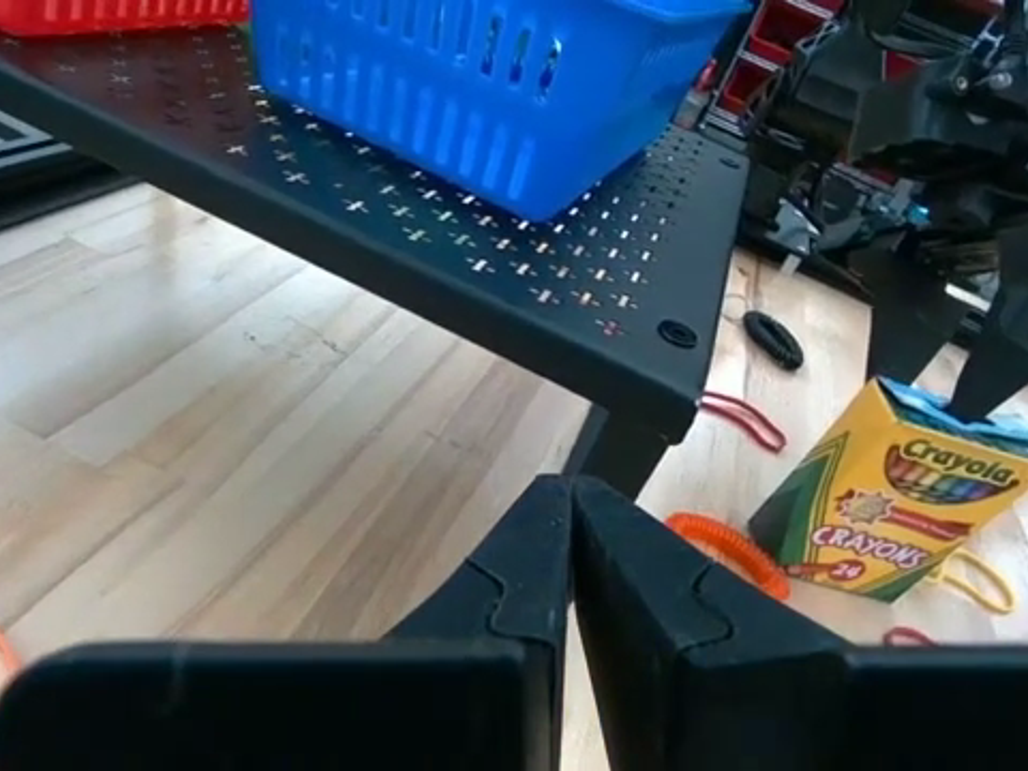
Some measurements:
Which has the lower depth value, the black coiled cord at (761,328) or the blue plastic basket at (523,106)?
That would be the blue plastic basket.

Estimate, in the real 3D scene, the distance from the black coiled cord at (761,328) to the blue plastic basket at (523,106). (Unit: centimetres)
Approximately 38.4 cm.

